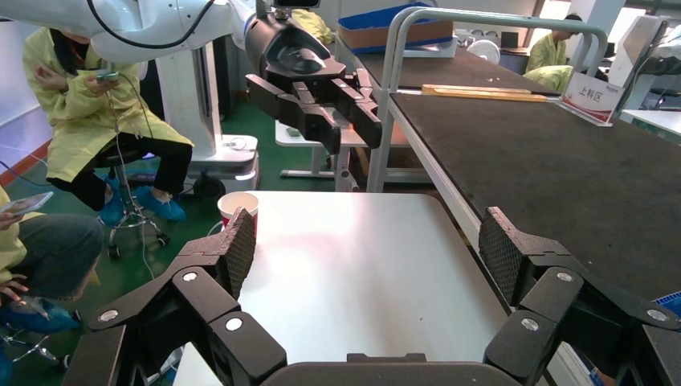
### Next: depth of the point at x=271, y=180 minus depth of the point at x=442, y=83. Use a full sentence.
The depth gap between the point at x=442, y=83 and the farther point at x=271, y=180 is 131cm.

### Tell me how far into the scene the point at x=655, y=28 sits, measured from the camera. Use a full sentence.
The range from the camera to the point at x=655, y=28 is 236cm.

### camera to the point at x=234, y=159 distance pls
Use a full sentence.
The camera is separated from the point at x=234, y=159 by 217cm.

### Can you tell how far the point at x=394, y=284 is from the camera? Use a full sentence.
The distance from the camera to the point at x=394, y=284 is 69cm.

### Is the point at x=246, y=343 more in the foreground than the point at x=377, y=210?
Yep.

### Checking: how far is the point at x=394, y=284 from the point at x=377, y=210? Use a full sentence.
The vector from the point at x=394, y=284 to the point at x=377, y=210 has a length of 25cm.

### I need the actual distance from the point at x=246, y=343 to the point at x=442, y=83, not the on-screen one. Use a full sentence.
The real-world distance between the point at x=246, y=343 and the point at x=442, y=83 is approximately 127cm.

